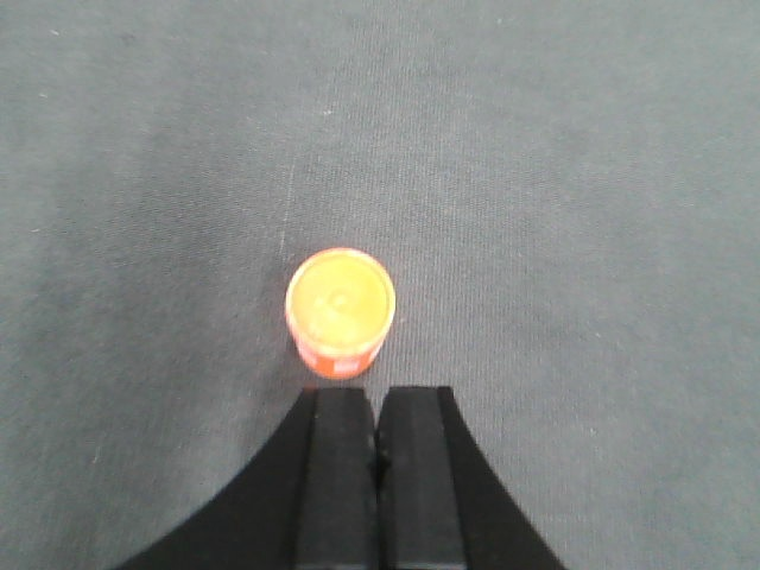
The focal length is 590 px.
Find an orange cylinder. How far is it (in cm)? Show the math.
Location: (341, 296)
Edges: (288, 287), (385, 335)
Span in the image = √((385 - 288)² + (335 - 287)²) = 108 px
Actual span ≈ 4.5 cm
Distance from the camera = focal length × actual span / span in the image = 590 × 4.5 / 108 = 24.6 cm
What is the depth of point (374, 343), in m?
0.24
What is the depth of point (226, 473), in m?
0.29
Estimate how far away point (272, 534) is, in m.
0.07
